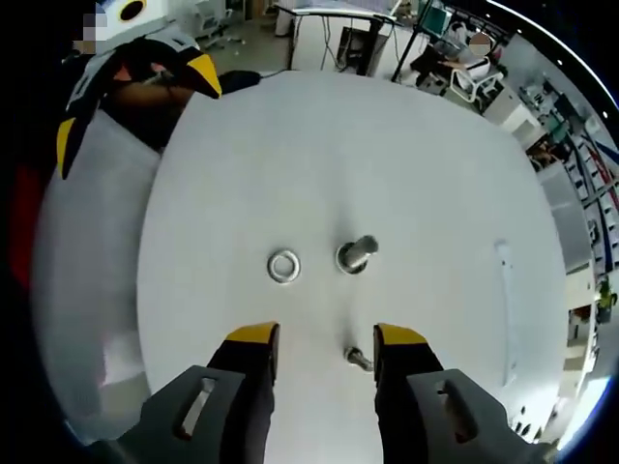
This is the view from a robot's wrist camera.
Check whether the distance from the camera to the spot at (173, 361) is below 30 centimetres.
Yes
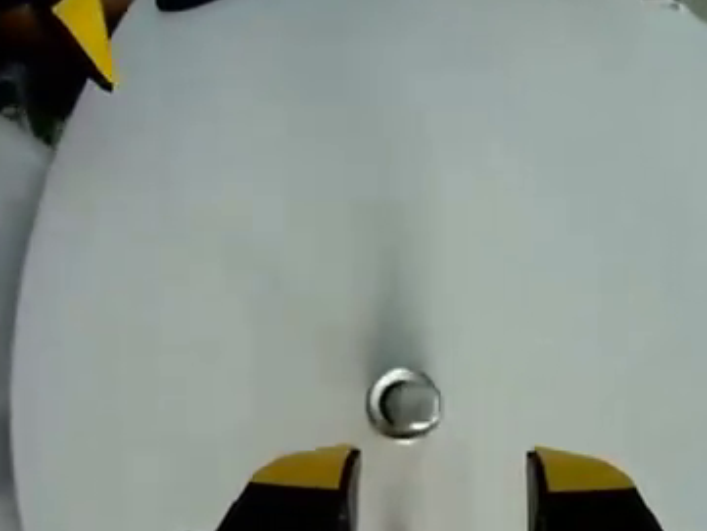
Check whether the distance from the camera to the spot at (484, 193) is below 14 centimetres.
No
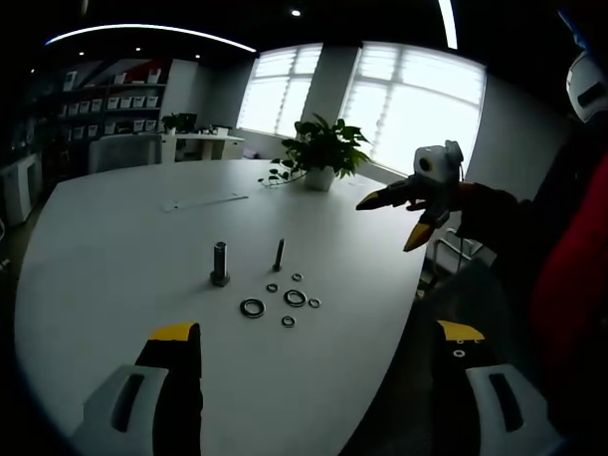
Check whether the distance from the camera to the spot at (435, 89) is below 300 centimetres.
Yes
